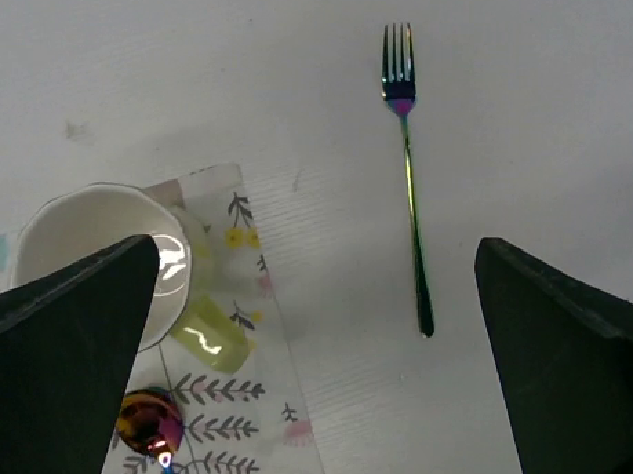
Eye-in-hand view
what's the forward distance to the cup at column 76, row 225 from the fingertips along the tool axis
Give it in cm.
The approach depth from the fingertips to the cup at column 76, row 225 is about 6.6 centimetres.

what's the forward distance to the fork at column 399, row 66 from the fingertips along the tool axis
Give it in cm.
The approach depth from the fingertips to the fork at column 399, row 66 is about 22.7 centimetres.

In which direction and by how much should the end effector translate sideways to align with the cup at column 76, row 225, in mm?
Lining my fingers up with the cup at column 76, row 225 takes a sideways move of 119 millimetres to the left.

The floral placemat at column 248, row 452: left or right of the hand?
The side of the gripper that the floral placemat at column 248, row 452 is on is the left.

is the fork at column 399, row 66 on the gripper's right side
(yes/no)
Yes.

